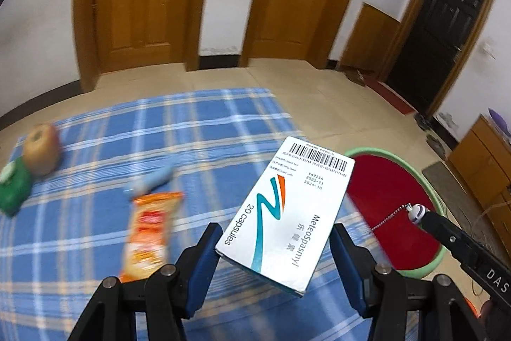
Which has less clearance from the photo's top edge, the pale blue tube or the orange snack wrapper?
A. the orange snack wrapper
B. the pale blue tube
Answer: B
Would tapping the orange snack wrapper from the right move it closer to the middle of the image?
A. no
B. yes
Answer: A
